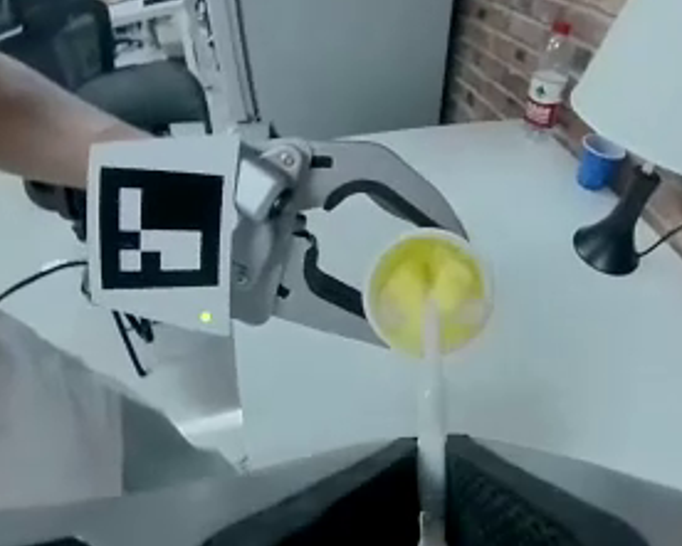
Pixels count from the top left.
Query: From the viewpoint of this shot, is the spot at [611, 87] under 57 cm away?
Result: yep
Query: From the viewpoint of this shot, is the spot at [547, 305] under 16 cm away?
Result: nope
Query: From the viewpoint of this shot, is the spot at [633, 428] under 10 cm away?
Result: nope
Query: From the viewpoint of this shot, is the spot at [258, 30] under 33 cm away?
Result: nope
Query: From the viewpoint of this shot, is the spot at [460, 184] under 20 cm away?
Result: nope
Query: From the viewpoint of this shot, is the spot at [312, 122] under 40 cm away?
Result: nope
